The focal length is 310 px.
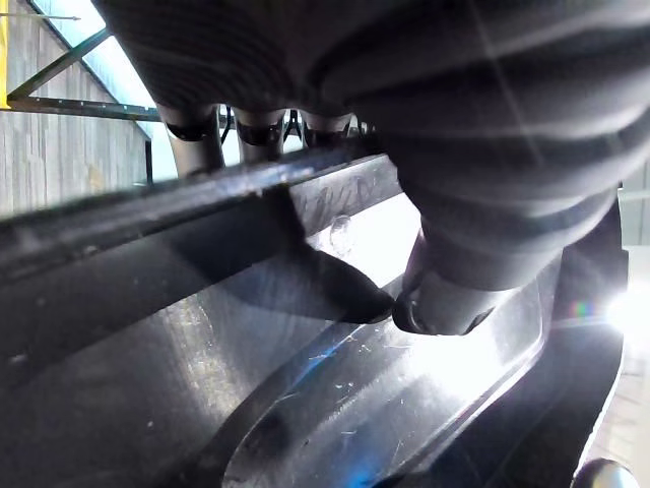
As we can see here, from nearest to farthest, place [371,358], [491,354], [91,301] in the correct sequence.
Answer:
[91,301] < [371,358] < [491,354]

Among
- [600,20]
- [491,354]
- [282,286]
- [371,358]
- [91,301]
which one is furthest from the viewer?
[491,354]

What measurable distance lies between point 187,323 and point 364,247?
0.05 m

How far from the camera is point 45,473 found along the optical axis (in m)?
0.07

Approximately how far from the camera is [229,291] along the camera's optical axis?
77mm

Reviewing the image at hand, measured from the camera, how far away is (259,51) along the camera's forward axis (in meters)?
0.05

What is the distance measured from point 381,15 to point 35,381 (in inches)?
3.64

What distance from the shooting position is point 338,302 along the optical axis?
0.10 meters

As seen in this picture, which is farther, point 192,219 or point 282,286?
point 282,286

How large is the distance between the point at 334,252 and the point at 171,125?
0.198ft

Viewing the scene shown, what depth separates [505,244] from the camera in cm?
5.2

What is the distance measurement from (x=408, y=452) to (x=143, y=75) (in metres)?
0.14

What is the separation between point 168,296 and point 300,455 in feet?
0.28

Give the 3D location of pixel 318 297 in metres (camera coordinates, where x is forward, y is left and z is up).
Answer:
(0.091, 0.004, -0.013)

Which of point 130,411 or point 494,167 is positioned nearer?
point 494,167

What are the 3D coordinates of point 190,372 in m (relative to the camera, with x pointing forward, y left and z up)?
(0.065, 0.030, -0.025)

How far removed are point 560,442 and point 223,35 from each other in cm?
21.3

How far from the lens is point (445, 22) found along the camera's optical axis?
36mm

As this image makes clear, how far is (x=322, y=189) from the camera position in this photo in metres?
0.08

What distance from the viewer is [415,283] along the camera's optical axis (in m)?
0.08

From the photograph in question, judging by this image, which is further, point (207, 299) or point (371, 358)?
point (371, 358)

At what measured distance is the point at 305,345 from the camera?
3.54 inches

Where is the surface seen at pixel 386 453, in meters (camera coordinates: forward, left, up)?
(0.109, -0.019, -0.071)
